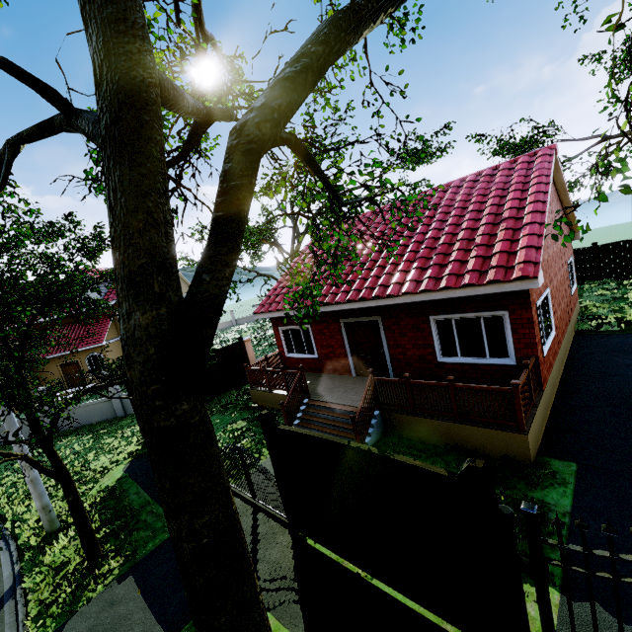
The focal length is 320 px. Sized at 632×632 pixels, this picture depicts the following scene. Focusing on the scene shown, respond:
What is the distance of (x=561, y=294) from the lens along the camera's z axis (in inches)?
431

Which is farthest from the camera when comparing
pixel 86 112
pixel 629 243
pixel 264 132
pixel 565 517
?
pixel 629 243

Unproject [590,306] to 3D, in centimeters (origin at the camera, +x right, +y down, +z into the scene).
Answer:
(1344, -46, 1550)

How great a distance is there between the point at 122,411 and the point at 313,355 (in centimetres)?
1124

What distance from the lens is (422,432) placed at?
8047 millimetres

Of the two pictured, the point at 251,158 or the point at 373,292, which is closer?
the point at 251,158

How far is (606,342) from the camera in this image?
444 inches

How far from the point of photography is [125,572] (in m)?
6.55

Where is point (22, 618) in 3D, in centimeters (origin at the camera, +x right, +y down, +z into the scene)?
(-569, 586, 612)

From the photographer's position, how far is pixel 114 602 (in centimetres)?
594

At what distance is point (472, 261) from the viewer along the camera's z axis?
8078 mm

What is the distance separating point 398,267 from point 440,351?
2.89 metres

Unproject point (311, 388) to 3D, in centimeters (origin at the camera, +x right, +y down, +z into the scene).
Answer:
(-16, 268, 1165)

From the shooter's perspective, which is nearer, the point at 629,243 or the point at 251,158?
the point at 251,158

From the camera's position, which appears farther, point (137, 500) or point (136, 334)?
point (137, 500)

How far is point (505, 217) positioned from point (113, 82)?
927cm

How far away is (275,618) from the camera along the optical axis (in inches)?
194

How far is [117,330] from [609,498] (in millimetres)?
30190

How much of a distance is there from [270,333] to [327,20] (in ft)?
91.2

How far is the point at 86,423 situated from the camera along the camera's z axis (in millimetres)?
16844

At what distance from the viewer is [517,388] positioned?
6.30 m

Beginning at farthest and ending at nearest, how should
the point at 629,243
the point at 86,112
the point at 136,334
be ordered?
the point at 629,243 > the point at 86,112 > the point at 136,334

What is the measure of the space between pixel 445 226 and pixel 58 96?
9.63 metres
